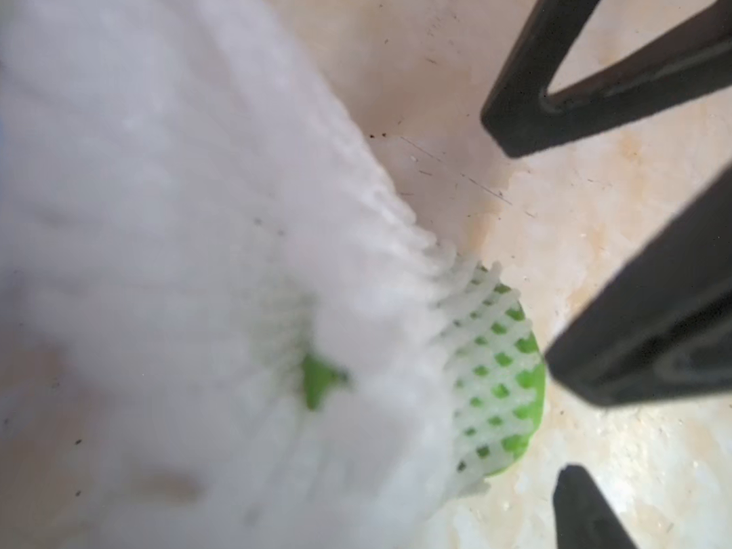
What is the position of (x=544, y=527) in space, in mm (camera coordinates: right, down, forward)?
(61, 80, 151)

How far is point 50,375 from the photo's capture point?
17.5 cm

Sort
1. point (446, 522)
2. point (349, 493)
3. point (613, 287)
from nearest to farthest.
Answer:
point (613, 287) → point (349, 493) → point (446, 522)

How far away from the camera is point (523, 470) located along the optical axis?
15.6 cm

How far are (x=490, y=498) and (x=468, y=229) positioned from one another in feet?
0.31

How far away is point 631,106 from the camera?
0.09 m

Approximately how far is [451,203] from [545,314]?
0.06 meters

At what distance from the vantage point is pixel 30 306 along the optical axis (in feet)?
0.60

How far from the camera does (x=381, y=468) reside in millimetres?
82

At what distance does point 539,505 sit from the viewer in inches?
6.01

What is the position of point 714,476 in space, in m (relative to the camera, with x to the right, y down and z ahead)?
(0.129, 0.072, 0.152)

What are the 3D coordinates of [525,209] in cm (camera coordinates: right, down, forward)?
(7.0, -2.6, 18.8)

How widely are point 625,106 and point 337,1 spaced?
0.595ft

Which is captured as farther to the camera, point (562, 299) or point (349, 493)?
point (562, 299)

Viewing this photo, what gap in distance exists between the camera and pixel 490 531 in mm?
151

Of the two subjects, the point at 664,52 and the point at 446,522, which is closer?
the point at 664,52

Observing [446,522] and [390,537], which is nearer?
[390,537]

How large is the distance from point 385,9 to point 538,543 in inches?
9.02

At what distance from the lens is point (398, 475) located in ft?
0.26

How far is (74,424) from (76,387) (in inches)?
0.42

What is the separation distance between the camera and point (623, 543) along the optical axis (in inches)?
2.70

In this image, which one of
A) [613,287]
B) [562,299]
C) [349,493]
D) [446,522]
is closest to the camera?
[613,287]
